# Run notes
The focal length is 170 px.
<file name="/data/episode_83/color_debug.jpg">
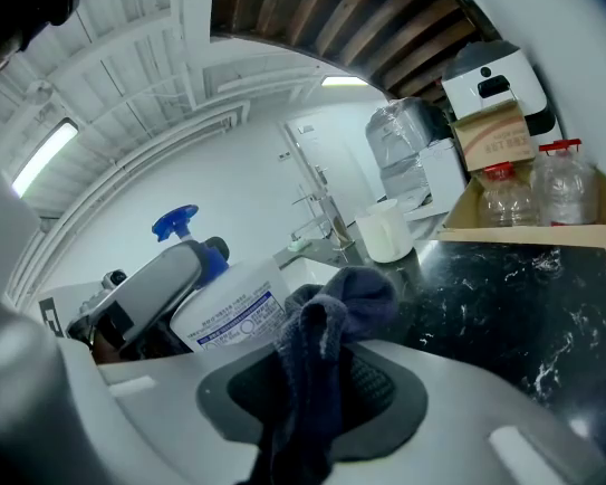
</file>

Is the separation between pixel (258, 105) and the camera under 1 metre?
No.
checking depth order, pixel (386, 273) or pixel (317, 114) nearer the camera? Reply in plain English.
Between pixel (386, 273) and pixel (317, 114), the one that comes first in depth is pixel (386, 273).
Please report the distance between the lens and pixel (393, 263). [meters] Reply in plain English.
Looking through the camera, pixel (393, 263) is about 0.27 metres away.
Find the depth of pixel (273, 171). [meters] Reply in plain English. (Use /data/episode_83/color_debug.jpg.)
The estimated depth of pixel (273, 171) from the camera is 2.36 metres.
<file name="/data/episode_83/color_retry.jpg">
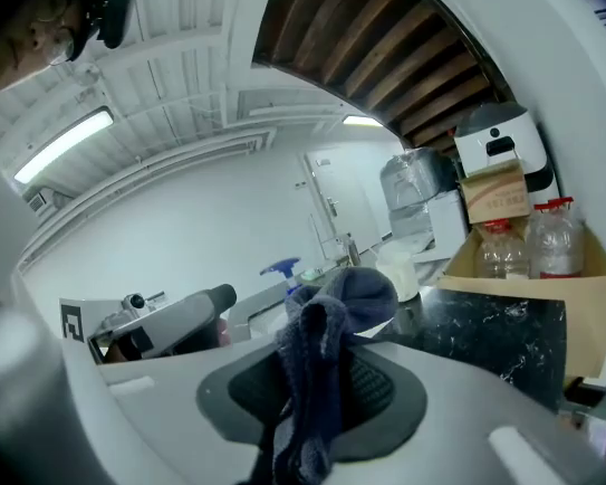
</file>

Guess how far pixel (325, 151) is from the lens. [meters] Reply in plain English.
In this image, the depth of pixel (325, 151) is roughly 2.88 metres.
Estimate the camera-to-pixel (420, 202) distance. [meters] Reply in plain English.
Pixel (420, 202) sits 1.13 metres from the camera.
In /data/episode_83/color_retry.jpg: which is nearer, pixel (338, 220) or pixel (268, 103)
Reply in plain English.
Pixel (338, 220) and pixel (268, 103) differ in depth, and the closer of them is pixel (268, 103).
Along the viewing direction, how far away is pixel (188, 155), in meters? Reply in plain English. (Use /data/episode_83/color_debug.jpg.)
The range from the camera to pixel (188, 155) is 1.96 metres.
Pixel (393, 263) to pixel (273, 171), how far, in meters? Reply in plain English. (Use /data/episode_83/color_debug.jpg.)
Pixel (393, 263) and pixel (273, 171) are 2.43 metres apart.
